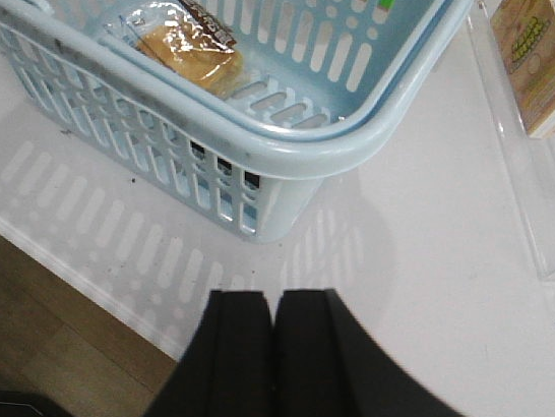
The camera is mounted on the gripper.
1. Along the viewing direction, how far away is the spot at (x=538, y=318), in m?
0.404
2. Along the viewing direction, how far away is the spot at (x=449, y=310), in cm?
39.8
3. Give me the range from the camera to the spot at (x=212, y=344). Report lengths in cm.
9.3
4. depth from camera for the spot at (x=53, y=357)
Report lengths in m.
1.096
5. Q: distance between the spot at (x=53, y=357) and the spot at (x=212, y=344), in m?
1.150
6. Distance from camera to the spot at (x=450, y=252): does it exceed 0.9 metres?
No
